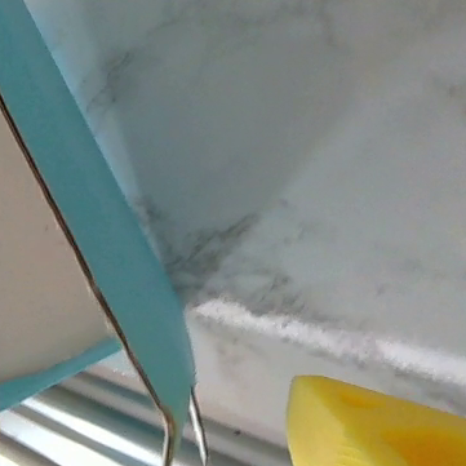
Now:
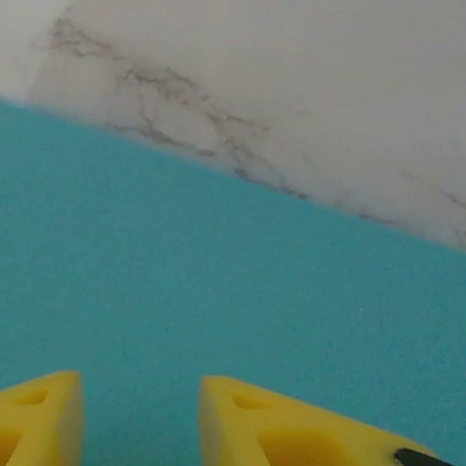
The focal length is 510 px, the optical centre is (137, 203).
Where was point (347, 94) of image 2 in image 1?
out of view
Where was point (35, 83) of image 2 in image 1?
out of view
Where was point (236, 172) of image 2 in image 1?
out of view
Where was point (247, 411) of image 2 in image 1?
on the gripper
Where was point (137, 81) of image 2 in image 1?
out of view
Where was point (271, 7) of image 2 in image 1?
out of view
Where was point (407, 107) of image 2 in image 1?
out of view
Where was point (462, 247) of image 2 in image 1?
out of view
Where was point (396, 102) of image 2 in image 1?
out of view
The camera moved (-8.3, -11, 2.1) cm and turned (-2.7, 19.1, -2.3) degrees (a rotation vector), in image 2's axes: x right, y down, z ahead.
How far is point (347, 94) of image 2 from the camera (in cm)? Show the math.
Same point in image 1: out of view, so can't triangulate
Depth by eye ~ 18.6 cm
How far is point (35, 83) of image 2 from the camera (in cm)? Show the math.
Same point in image 1: out of view, so can't triangulate
Depth by eye ~ 21.9 cm
